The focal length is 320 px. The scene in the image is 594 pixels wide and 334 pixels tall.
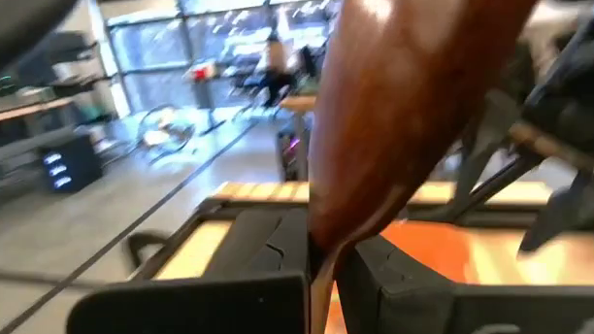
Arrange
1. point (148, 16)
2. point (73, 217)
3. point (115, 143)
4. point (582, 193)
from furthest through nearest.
point (148, 16) > point (115, 143) > point (73, 217) > point (582, 193)

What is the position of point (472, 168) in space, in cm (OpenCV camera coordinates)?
(12.1, 0.1, 21.4)

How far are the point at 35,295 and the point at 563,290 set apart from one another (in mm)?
2504

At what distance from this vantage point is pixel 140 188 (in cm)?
318.5

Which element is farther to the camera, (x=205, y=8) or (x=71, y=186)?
(x=205, y=8)

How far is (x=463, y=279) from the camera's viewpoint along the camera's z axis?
426 millimetres

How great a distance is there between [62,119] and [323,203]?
14.418ft

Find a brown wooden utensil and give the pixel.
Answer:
(395, 107)

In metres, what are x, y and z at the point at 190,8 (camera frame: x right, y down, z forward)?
(-1.551, -2.319, 4.589)

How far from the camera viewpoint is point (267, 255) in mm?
68

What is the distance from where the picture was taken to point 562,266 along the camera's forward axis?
0.453 metres

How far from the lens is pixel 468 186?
21.8 cm

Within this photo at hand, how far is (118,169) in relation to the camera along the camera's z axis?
3.791m

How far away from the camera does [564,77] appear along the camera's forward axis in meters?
0.207

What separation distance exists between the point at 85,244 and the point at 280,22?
11.679 feet

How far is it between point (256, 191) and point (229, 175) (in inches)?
100.31

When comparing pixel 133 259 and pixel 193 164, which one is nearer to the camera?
pixel 133 259

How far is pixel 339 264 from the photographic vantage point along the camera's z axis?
0.078 m
